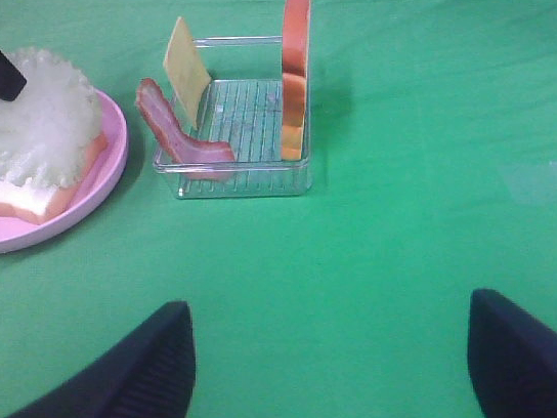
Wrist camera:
Is the bacon at 183,149 leftward or rightward of the gripper?
(a) left (b) right
a
Would you say the plate at 17,234 is left or right of the gripper?
(a) left (b) right
a
If the gripper moves 38 centimetres in the direction it points, is it still short of the plate at 17,234, or not?
(a) No (b) Yes
a
